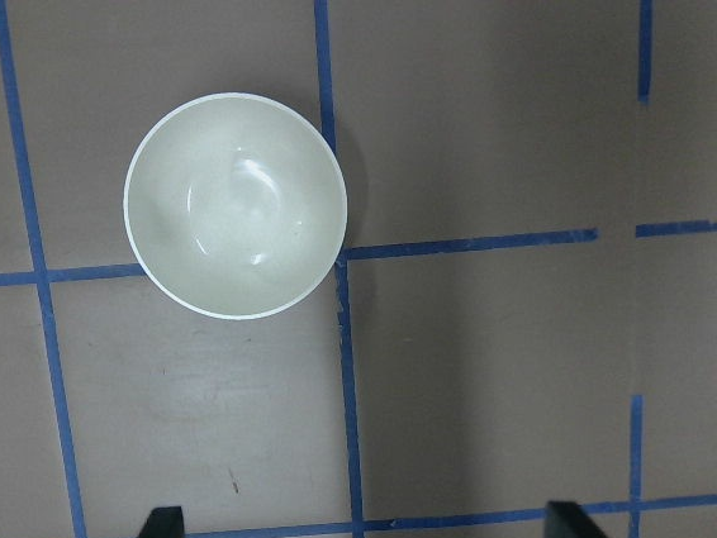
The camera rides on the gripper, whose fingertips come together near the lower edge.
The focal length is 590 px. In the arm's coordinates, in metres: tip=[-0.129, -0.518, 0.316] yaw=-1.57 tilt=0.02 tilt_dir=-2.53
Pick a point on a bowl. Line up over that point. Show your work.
Bowl: at (233, 195)
Going straight down, the gripper lands at: (329, 326)
Error right in the picture ≈ -0.074 m
Error up in the picture ≈ 0.106 m
Picture right, in the arm's axes = (cos(yaw), sin(yaw)) = (cos(-1.57), sin(-1.57)) = (0.001, -1.000)
Picture up, in the arm's axes = (-sin(yaw), cos(yaw)) = (1.000, 0.001)
Move = error right × picture right + error up × picture up = -0.074 × (0.001, -1.000) + 0.106 × (1.000, 0.001) = (0.106, 0.074) m
Goal = tip + move = (-0.129, -0.518) + (0.106, 0.074) = (-0.023, -0.444) m
Distance to move = √(0.106² + 0.074²) = 0.129 m
Already lined up (within 0.02 m)? 0.129 ≥ 0.02, so no
